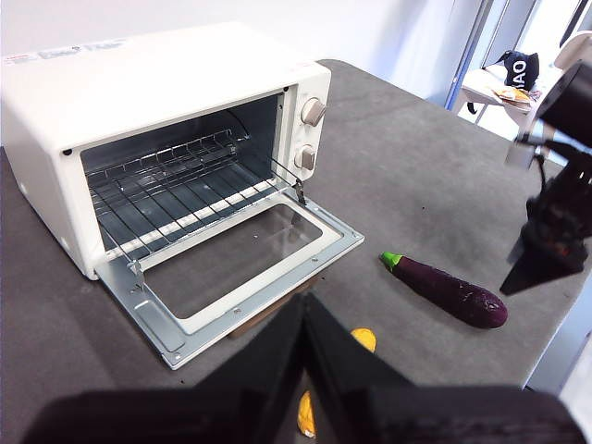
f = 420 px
**Question:** Can you measure the eggplant near (x=449, y=289) to the point at (x=375, y=129) in m? Answer in a sentence.
**Answer:** The distance of the eggplant near (x=449, y=289) from the point at (x=375, y=129) is about 0.456 meters.

**Question:** How far is the point at (x=321, y=388) from the point at (x=230, y=96) in m? Answer in a sentence.
**Answer:** Taking depth into account, the point at (x=321, y=388) and the point at (x=230, y=96) are 0.426 meters apart.

**Question:** For this image, is the point at (x=430, y=109) less than 2.2 meters away from the camera? Reply YES or NO.
**Answer:** YES

